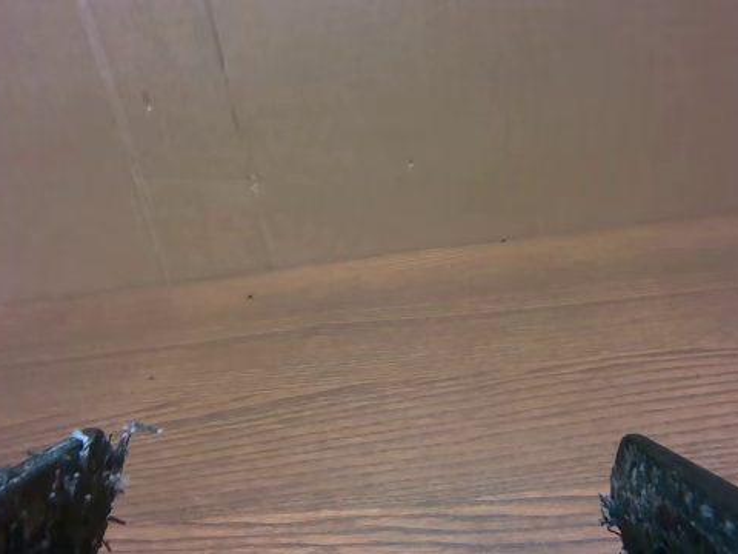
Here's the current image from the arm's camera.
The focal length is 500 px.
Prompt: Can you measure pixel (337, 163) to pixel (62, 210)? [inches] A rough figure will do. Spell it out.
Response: fourteen inches

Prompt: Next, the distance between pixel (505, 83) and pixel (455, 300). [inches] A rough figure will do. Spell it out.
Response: ten inches

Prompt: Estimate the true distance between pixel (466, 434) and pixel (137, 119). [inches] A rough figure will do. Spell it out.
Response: twenty inches

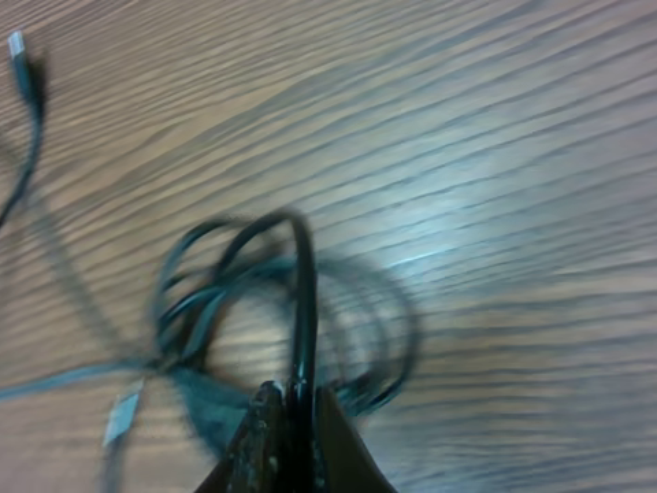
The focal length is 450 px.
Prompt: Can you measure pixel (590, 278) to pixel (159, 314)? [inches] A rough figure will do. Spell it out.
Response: eight inches

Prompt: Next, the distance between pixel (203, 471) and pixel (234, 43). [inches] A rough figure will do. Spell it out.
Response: nine inches

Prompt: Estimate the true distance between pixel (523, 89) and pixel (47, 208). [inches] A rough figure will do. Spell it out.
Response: eleven inches

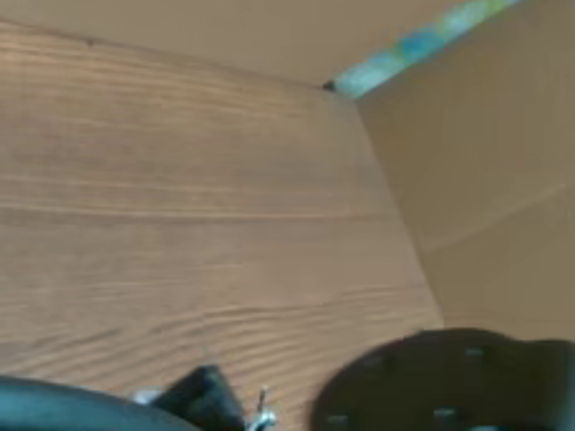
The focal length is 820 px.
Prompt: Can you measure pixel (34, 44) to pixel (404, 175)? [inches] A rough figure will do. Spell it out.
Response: twenty inches

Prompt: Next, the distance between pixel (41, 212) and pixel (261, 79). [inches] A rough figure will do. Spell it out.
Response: fifteen inches

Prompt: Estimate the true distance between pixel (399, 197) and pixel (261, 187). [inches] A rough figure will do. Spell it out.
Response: eleven inches

